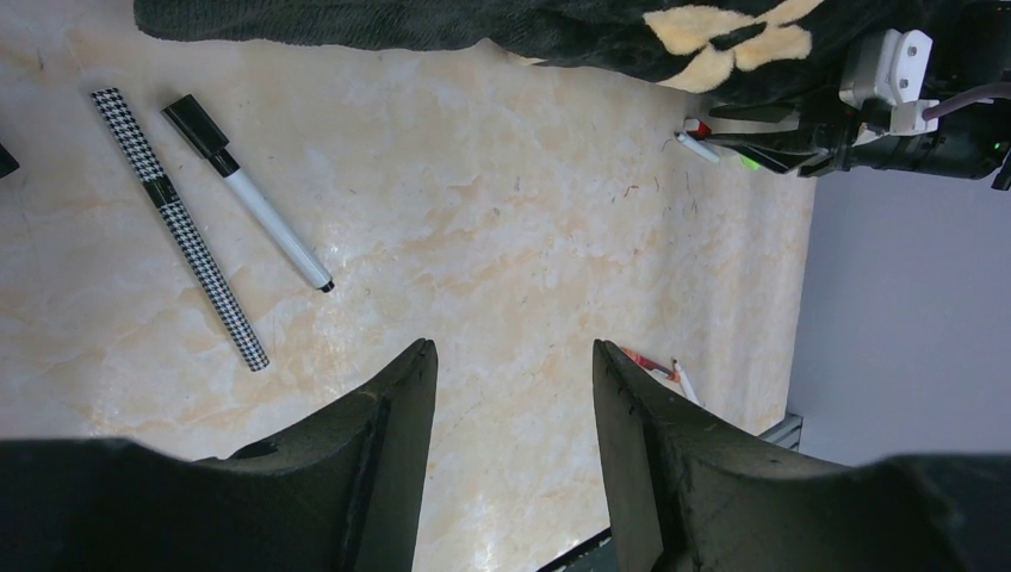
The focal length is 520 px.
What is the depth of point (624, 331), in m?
0.460
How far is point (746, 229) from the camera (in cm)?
60.6
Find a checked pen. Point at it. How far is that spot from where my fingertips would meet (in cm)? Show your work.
Where the fingertips would meet: at (513, 353), depth: about 14.9 cm
Checked pen: at (179, 227), depth: about 21.4 cm
Forward = object depth - fingertip depth = 21.4 - 14.9 = 6.5 cm
Right of the fingertips: about -14.0 cm
Down from the fingertips: about -4.4 cm
Total distance = sqrt(forward^2 + right^2 + down^2) = sqrt(6.5^2 + (-14.0)^2 + (-4.4)^2) = 16.1 cm
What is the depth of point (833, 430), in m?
0.817
